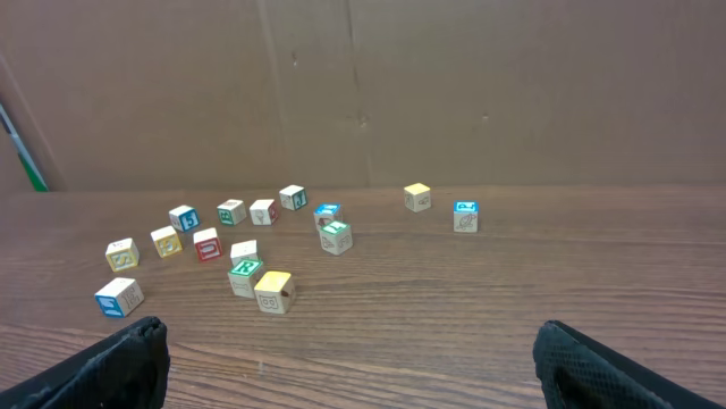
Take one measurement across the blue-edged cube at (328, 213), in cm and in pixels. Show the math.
True span ≈ 4.0 cm
Opposite edges: (314, 219), (341, 208)
Span in the image = √((341 − 314)² + (219 − 208)²) = 29 px
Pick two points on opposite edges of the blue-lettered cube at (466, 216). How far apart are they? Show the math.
True span ≈ 4.0 cm
Opposite edges: (466, 201), (466, 232)
Span in the image = 232 − 201 = 31 px
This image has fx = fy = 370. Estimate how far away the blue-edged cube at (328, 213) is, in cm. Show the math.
Distance = focal length × true span / span in the image = 370 × 4.0 / 29 = 51.0 cm
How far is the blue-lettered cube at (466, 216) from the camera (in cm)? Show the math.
Distance = focal length × true span / span in the image = 370 × 4.0 / 31 = 47.7 cm
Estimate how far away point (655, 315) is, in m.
0.319
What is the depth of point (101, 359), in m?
0.070
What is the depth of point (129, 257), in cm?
49.5
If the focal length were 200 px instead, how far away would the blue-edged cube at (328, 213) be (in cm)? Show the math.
Distance = focal length × true span / span in the image = 200 × 4.0 / 29 = 27.6 cm
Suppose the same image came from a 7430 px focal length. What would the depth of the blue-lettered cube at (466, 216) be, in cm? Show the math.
Distance = focal length × true span / span in the image = 7430 × 4.0 / 31 = 958.7 cm
